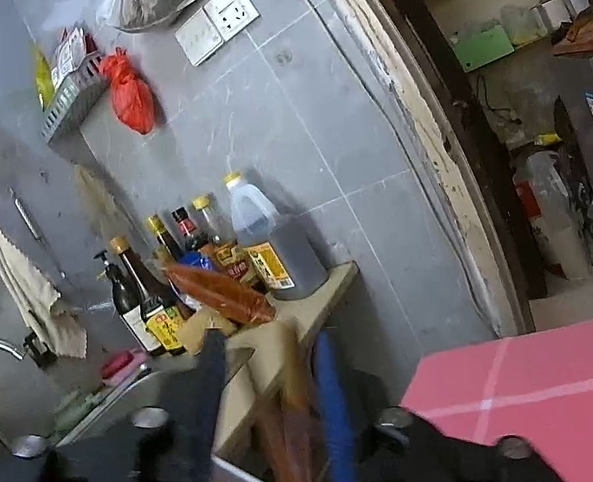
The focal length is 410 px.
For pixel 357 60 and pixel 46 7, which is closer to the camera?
pixel 357 60

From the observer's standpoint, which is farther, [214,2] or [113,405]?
[113,405]

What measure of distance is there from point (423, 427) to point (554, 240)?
1588 mm

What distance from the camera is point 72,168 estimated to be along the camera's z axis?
912mm

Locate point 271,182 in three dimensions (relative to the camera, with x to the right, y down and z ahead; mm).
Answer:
(-46, -109, 753)

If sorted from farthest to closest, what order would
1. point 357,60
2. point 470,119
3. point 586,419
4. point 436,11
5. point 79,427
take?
point 436,11 > point 470,119 > point 79,427 > point 357,60 > point 586,419

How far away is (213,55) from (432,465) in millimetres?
739

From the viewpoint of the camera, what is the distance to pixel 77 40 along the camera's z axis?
2.443 feet

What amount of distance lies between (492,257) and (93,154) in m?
0.97

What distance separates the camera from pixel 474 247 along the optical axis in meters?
0.64

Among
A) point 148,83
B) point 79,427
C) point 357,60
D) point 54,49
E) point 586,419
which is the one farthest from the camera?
point 54,49

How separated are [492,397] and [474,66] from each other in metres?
1.55

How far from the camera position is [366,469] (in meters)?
0.07

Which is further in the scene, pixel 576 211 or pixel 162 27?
pixel 576 211

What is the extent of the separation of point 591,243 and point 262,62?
1.49 meters

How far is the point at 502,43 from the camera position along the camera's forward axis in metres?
1.34

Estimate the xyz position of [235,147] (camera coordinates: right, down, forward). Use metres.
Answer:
(-0.115, -0.179, 0.753)

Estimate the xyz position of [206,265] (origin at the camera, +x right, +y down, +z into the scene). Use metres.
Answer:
(-0.185, 0.050, 0.826)

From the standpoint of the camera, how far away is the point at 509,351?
0.33 m

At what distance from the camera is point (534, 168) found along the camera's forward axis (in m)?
1.32

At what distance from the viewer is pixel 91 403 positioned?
2.357ft

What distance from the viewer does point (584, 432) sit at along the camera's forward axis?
0.20 meters

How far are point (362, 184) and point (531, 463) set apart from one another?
0.63m
